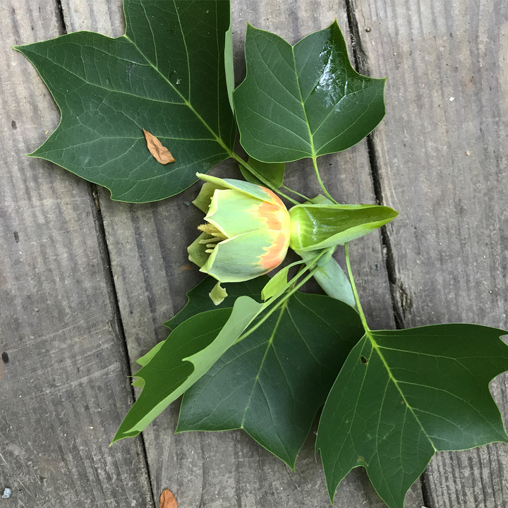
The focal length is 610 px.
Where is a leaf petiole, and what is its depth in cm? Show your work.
Pixel: (289, 293)
Endpoints: (237, 343), (334, 247)
Size in the image = √((334 - 237)² + (343 - 247)²) = 136 px
Physical size ≈ 6.8 cm
Depth = focal length × physical size / size in the image = 610 × 6.8 / 136 = 30.5 cm
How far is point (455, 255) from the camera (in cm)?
32.2
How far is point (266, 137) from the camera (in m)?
0.299
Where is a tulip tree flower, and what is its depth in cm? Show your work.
Pixel: (268, 230)
Endpoints: (188, 248), (396, 214)
Size in the image = √((396 - 188)² + (248 - 214)²) = 211 px
Physical size ≈ 9.9 cm
Depth = focal length × physical size / size in the image = 610 × 9.9 / 211 = 28.6 cm
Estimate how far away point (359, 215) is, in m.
0.283
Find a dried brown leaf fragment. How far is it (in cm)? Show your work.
Pixel: (158, 149)
Endpoints: (143, 129), (169, 162)
Size in the image = √((169 - 143)² + (162 - 129)²) = 42 px
Physical size ≈ 2.1 cm
Depth = focal length × physical size / size in the image = 610 × 2.1 / 42 = 30.5 cm
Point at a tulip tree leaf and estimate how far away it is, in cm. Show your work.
Pixel: (276, 375)
Endpoints: (176, 430), (351, 307)
Size in the image = √((351 - 176)² + (430 - 307)²) = 214 px
Physical size ≈ 11.0 cm
Depth = focal length × physical size / size in the image = 610 × 11.0 / 214 = 31.4 cm
